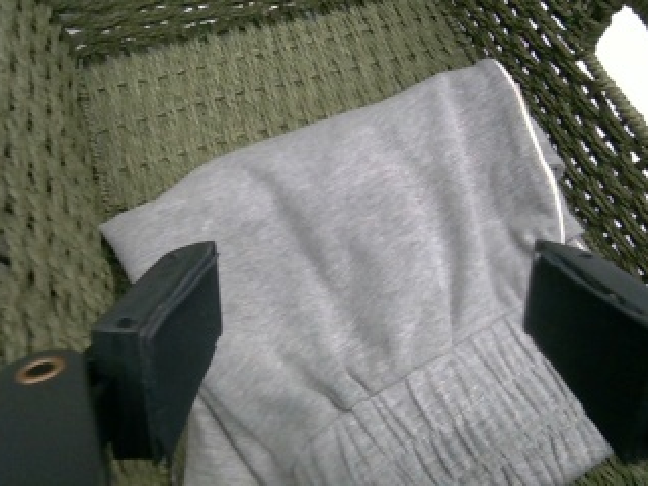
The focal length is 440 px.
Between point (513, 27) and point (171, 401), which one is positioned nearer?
point (171, 401)

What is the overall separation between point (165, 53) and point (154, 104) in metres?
0.040

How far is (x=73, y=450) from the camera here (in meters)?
0.047

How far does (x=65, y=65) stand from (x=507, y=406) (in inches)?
11.14

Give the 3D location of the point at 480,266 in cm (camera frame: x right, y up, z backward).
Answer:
(7.4, -1.1, -20.7)

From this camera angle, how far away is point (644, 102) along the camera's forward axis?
0.300m

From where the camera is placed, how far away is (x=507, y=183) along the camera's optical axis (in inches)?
8.60

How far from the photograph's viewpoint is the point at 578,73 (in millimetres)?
219

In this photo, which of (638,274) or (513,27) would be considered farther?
(513,27)

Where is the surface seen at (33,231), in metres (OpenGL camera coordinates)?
(-0.096, 0.004, -0.145)

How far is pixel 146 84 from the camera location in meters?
0.272

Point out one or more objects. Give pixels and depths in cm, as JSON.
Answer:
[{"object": "garment", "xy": [373, 233], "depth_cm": 21.7}, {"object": "basket wall", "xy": [231, 82], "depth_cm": 27.6}]

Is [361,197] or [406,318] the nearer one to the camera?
[406,318]

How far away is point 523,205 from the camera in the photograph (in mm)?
213

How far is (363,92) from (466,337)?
6.58 inches

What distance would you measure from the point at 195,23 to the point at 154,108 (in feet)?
0.217

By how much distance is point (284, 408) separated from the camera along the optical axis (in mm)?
176

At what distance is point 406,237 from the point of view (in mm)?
215
